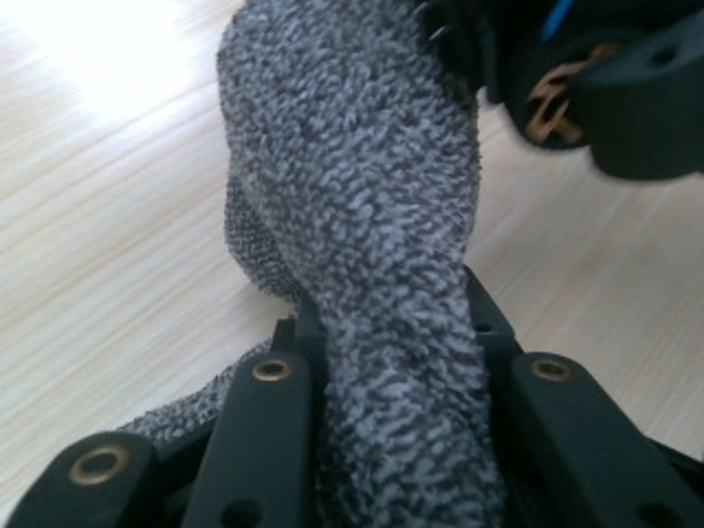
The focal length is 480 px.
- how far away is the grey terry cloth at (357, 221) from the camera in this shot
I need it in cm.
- 7.6 cm.
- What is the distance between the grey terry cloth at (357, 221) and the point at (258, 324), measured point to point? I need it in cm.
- 9.9 cm.
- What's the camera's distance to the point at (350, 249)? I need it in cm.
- 7.6 cm.
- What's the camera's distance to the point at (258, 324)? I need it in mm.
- 165 mm.
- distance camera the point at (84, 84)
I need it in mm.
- 210 mm.
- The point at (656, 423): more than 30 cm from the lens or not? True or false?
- False.
